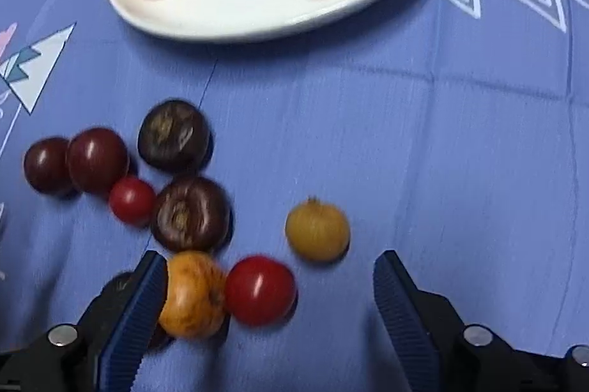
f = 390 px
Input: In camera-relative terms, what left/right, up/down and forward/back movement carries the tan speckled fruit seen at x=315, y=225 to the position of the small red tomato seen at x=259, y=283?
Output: 24mm to the left, 24mm down, 6mm back
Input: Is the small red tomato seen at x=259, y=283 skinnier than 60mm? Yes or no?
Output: Yes
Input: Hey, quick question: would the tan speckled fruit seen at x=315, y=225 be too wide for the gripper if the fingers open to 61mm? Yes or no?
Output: No
